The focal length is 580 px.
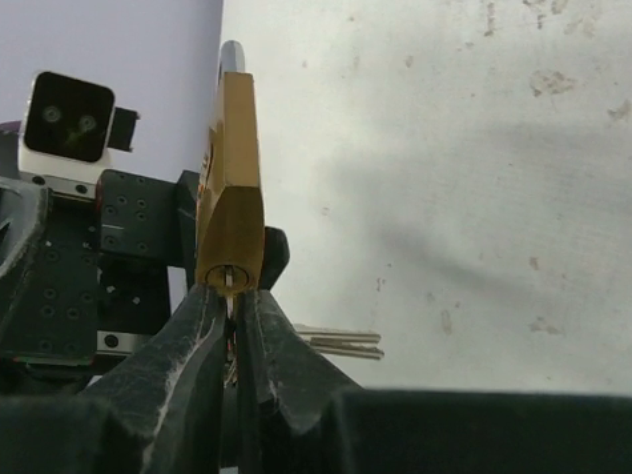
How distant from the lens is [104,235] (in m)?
0.25

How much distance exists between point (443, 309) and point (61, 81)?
8.91 inches

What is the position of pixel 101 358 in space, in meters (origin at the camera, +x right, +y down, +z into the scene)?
(-0.087, 0.049, 0.226)

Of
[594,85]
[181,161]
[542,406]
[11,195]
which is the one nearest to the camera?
[542,406]

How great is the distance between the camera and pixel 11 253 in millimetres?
175

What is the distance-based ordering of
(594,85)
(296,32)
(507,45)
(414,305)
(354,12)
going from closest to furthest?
(594,85), (507,45), (414,305), (354,12), (296,32)

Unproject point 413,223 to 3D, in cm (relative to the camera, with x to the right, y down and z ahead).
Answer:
(5.2, -0.8, 32.9)

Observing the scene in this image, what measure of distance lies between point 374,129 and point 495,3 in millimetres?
109

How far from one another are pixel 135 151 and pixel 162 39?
0.14 meters

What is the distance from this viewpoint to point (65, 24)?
0.60m

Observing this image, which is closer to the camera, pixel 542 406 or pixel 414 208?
pixel 542 406

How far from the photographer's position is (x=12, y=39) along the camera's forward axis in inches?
22.89

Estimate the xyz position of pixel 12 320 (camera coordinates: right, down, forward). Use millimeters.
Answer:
(-114, 31, 204)

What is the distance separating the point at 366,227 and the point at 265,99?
0.21m

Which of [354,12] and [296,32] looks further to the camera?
[296,32]

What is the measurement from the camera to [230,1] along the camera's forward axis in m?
0.61

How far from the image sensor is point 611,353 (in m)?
0.23

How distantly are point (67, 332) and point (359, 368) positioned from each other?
210 mm

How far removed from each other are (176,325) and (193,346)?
0.01m

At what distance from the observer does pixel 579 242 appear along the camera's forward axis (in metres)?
0.24

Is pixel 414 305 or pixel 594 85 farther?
pixel 414 305

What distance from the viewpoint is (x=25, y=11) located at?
582 mm

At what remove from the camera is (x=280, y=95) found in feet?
1.62
